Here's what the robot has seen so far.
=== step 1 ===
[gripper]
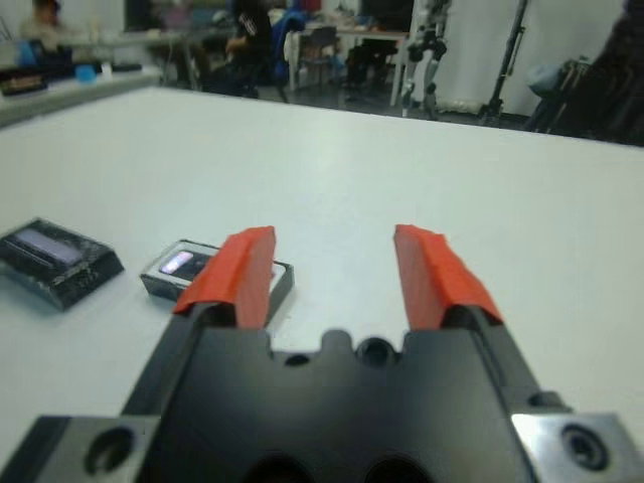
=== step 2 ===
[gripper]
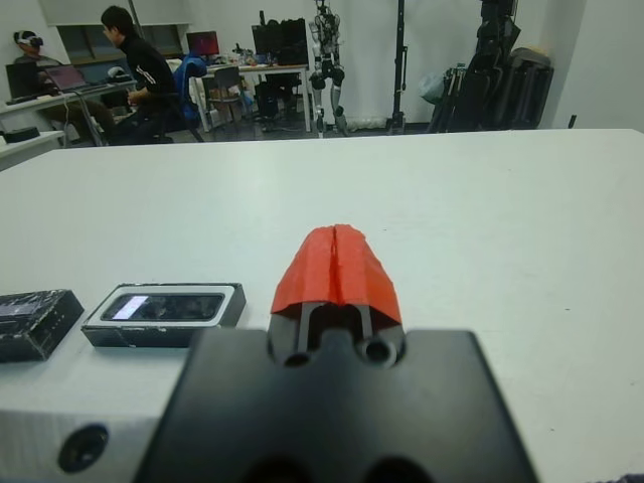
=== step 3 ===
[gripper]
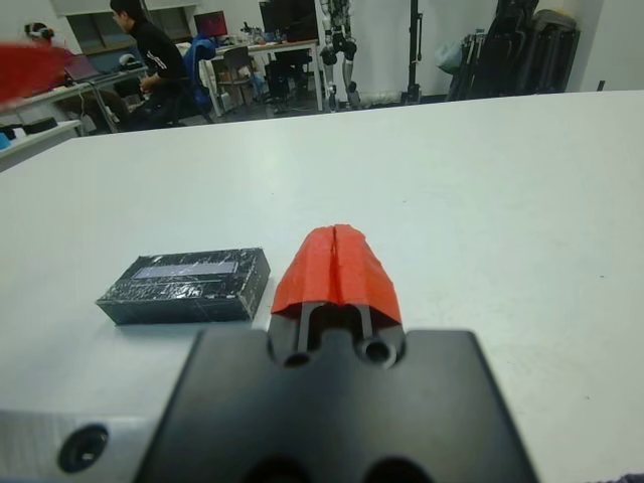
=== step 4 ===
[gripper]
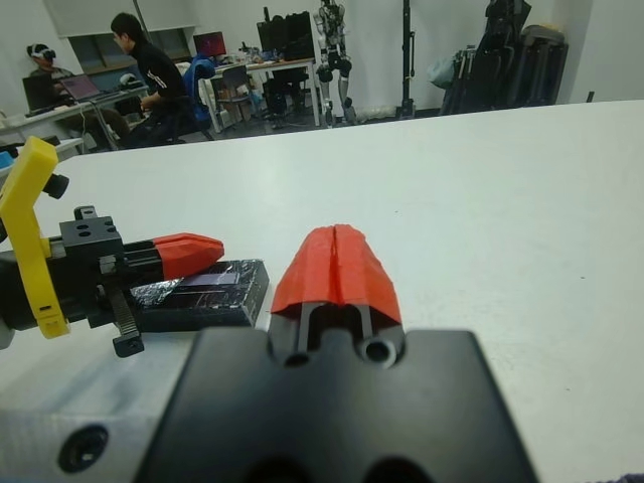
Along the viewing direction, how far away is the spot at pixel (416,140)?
47.8 centimeters
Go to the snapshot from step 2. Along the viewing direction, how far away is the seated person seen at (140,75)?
229.0 centimeters
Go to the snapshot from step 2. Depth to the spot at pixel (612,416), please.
16.4 centimeters
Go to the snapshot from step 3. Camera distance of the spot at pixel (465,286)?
22.3 centimeters
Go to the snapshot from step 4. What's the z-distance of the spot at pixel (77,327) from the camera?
23.8 centimeters
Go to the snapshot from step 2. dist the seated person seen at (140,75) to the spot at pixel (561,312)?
302.2 centimeters
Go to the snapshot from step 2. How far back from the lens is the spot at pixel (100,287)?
28.2 centimeters
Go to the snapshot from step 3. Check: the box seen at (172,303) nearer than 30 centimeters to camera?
Yes
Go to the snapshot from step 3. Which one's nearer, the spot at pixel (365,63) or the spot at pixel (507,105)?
The spot at pixel (507,105)
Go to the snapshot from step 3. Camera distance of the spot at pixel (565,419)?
14.8 centimeters
